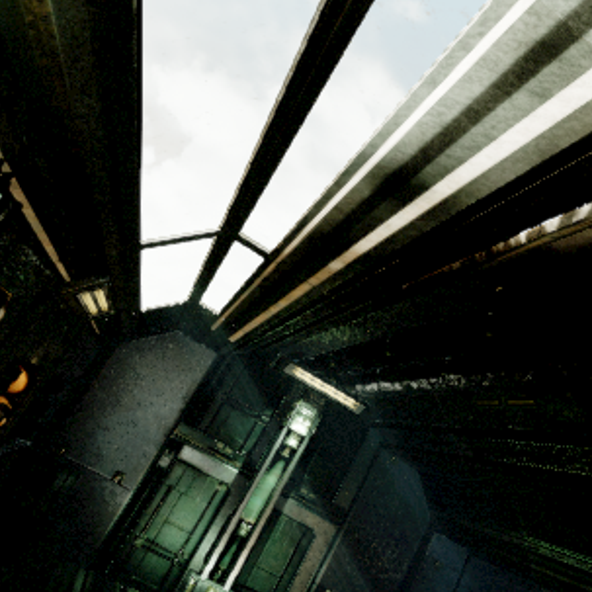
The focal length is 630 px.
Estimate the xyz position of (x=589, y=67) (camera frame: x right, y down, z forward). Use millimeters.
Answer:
(877, -683, 1727)

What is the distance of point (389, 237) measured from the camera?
3529 mm

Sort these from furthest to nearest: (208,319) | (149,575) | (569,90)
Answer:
(149,575)
(208,319)
(569,90)

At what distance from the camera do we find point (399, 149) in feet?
8.80

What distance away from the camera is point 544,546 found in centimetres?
852

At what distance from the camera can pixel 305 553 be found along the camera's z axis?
11763 millimetres

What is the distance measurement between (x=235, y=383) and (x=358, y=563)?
13.6 ft

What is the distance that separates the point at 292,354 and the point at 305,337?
2678 millimetres

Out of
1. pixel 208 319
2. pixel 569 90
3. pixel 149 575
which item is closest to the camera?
pixel 569 90

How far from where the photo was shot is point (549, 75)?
1.84 m

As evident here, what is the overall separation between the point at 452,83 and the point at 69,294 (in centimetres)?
435

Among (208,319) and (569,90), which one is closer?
(569,90)

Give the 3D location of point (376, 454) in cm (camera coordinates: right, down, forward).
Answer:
(168, 312, 1231)

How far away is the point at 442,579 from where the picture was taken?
12199 millimetres

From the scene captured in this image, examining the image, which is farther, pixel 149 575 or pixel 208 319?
pixel 149 575

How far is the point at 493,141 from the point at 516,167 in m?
0.15

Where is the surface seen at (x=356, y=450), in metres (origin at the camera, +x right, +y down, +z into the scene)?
(1.28, 3.01, 12.27)

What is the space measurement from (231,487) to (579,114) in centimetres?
1074

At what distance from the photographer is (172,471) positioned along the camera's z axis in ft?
37.8

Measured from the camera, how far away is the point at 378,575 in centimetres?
1195

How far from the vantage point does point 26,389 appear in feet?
23.3

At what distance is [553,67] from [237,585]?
11351 mm
